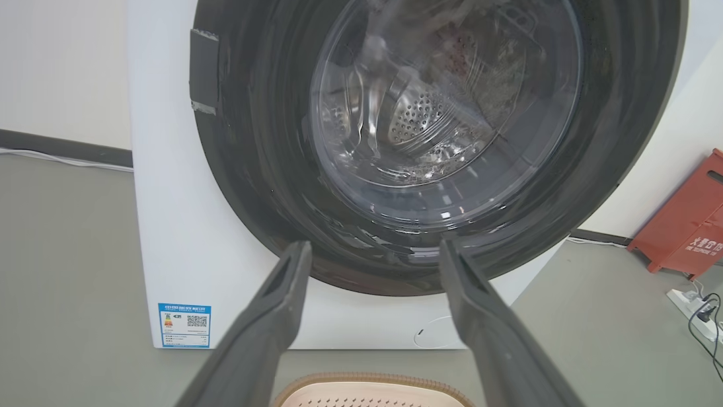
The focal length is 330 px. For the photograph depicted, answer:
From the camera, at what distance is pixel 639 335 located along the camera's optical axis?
0.806m

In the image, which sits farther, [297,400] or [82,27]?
[82,27]

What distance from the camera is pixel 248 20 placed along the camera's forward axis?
0.806ft

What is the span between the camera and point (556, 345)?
2.354 ft

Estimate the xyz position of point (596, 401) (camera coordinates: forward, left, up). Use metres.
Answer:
(0.627, -0.488, -0.413)

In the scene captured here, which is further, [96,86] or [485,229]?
[96,86]

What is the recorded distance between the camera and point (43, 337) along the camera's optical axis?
507 millimetres

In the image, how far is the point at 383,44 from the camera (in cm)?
31.4

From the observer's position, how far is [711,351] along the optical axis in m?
0.820

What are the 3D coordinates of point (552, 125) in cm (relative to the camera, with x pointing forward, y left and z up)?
(37.3, -22.9, 9.4)

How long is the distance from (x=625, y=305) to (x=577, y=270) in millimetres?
155

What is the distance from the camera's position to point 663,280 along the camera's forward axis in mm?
1051

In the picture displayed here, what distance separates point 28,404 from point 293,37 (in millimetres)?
596

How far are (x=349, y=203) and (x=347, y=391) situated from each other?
276mm

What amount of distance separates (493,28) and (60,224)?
890 millimetres

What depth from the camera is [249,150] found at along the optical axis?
307mm

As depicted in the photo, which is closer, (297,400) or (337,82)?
(337,82)
